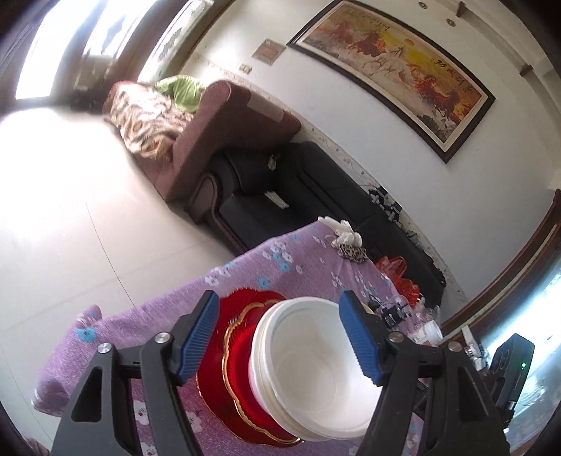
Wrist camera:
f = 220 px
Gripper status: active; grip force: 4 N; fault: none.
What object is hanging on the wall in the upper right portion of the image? A framed painting
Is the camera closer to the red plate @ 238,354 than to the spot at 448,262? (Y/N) Y
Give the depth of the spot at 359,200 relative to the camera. ~1.57 m
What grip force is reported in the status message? The reported grip force is 4 N.
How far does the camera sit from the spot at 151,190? ~1.38 m
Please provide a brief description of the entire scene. The black fingers of a gripper are positioned around a white vessel above gold-rimmed red dishware on a table with a purple floral covering. Behind the table are dark seating and a brown sofa on a pale, shiny floor. A large framed picture hangs on the light-coloured wall, and various items are gathered at the far side of the table.
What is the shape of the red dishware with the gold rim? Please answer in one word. Round
